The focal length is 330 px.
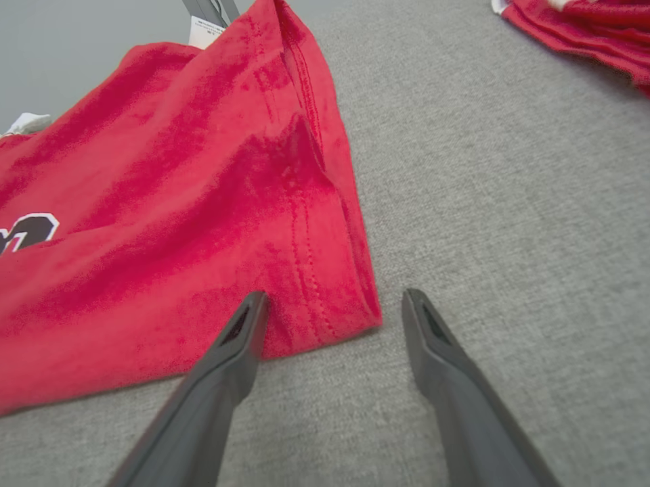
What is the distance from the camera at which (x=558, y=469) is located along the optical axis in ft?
0.216

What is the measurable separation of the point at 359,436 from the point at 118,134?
206 mm

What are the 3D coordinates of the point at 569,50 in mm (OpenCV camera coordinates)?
(99, -79, 129)

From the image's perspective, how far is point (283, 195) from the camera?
11.8 centimetres

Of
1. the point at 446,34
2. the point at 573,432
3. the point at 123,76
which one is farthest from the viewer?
the point at 123,76

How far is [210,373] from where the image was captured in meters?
0.073

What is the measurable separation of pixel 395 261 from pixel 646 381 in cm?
6.4

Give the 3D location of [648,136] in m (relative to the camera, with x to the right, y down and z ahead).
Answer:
(0.105, -0.035, 0.102)

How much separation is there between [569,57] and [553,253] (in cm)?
10.0

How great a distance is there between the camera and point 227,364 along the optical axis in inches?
2.97

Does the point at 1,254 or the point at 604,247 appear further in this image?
the point at 1,254

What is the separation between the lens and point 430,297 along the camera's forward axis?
0.303 ft

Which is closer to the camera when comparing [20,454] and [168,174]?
[20,454]

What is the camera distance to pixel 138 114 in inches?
7.86

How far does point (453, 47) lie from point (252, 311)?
161 mm

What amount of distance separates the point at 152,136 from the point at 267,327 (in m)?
0.121

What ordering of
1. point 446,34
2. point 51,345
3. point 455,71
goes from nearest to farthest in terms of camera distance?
point 51,345 → point 455,71 → point 446,34

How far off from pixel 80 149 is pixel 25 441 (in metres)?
0.161

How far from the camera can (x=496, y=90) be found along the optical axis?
0.438 feet

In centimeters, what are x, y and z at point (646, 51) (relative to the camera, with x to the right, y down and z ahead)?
(11.7, -7.0, 11.3)

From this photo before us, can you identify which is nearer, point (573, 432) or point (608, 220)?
point (573, 432)

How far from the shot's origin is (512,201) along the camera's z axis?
102mm

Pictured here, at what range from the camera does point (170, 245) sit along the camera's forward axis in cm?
11.9
